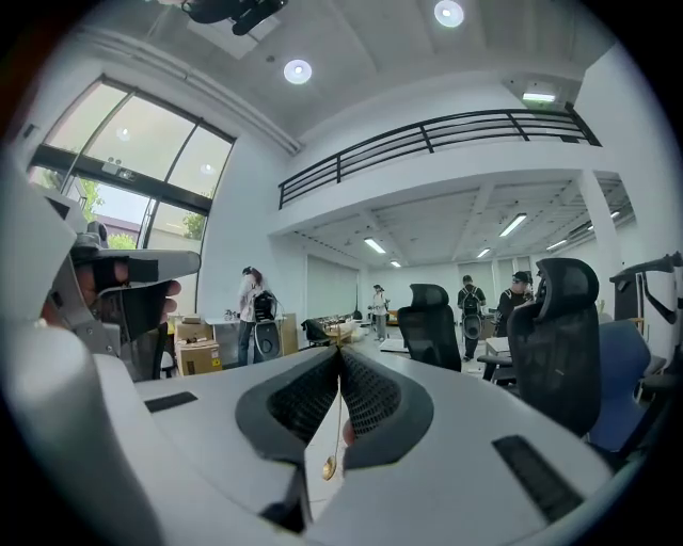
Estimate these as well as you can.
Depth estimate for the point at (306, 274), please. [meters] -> Approx. 3.917 m
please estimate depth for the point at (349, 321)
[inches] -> Approx. 209.9 in
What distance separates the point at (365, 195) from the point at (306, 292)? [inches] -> Approx. 107.0 in
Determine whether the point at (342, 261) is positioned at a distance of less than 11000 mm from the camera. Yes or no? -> Yes
